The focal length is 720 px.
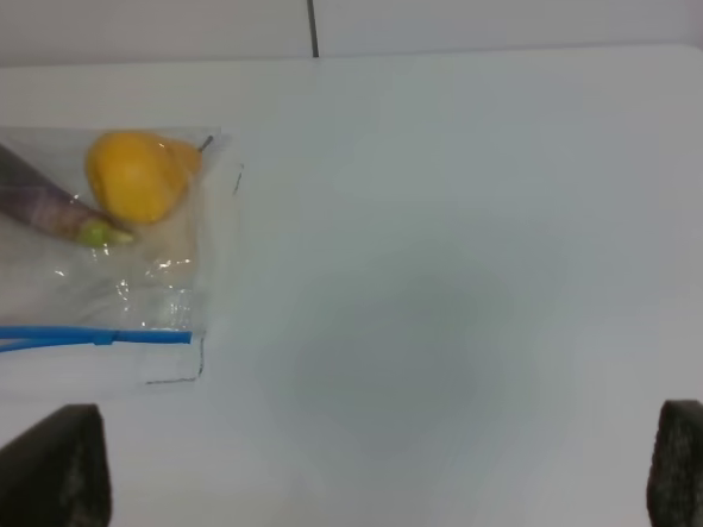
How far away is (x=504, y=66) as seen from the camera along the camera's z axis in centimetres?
66.4

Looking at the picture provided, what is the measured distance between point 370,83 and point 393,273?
0.742 feet

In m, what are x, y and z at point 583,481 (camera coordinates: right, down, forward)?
(0.127, 0.119, 0.398)

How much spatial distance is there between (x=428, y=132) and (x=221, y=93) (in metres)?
0.191

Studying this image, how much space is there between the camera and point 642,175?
1.832 ft

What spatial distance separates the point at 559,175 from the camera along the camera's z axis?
561 millimetres

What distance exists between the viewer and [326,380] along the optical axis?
17.58 inches

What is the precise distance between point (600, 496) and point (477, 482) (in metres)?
0.065

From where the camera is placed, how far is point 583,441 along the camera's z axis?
41.2 cm

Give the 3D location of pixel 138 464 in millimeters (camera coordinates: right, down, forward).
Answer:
(-121, 114, 415)

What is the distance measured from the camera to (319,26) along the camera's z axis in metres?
0.672

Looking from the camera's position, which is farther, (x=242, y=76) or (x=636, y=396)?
(x=242, y=76)

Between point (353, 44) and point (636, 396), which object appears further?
point (353, 44)

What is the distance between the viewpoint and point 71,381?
17.89 inches

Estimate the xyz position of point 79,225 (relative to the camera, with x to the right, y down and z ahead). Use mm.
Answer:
(-198, -28, 532)

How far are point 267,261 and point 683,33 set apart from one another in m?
0.450

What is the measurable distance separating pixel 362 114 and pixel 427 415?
0.294 meters

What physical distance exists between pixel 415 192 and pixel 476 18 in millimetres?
210

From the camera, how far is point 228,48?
0.690 m

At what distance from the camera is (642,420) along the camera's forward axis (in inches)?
16.51

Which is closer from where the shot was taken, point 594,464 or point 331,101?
point 594,464
